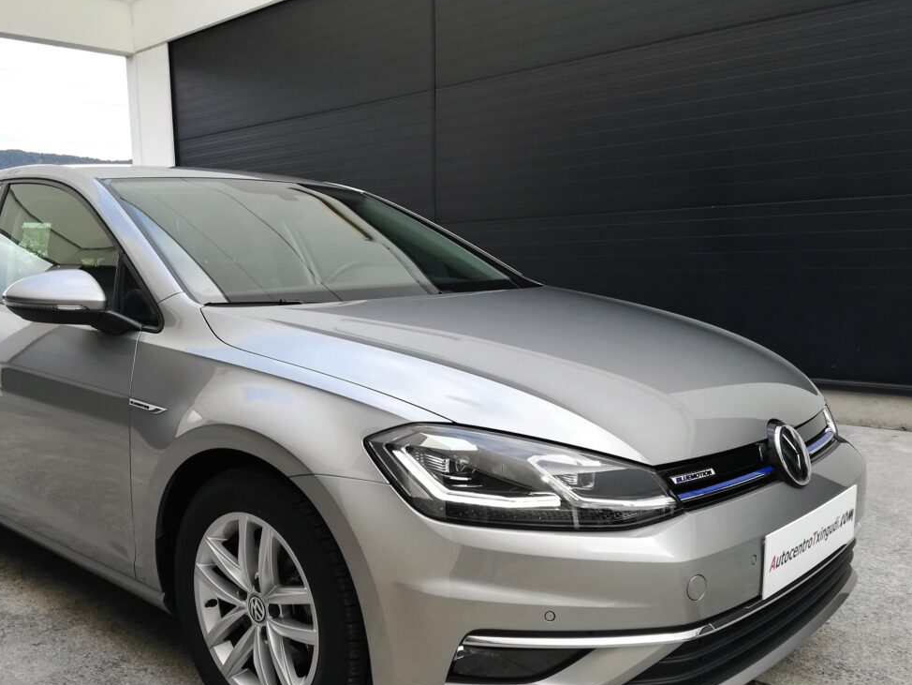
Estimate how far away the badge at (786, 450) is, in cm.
186.6
